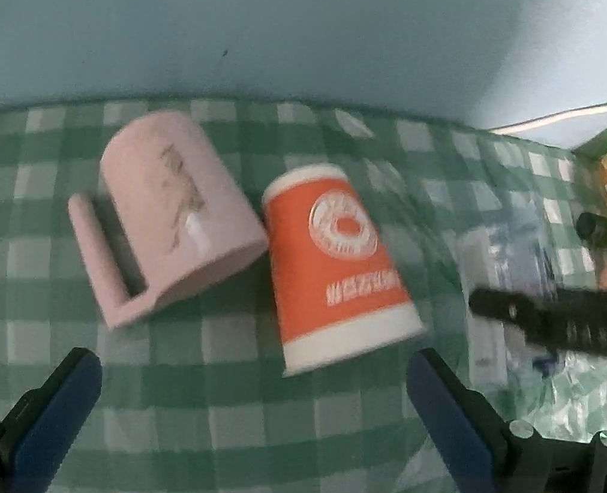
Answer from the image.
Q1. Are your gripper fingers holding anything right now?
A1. No, they're empty.

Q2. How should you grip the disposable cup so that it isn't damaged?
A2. Close the fingers gently around its sides so the thin wall doesn't get crushed.

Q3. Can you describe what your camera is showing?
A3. A pink mug and an orange and white cup rest on a green and white checked covering, with dark gripper fingers at the lower edges and some clear plastic items on the right.

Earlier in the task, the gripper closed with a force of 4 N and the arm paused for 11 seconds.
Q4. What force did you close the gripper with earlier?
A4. 4 N

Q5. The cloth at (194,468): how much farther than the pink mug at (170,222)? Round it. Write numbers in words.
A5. Three centimetres.

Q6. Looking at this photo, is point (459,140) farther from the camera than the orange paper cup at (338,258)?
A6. Yes.

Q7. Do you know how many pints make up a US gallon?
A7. 8 pints

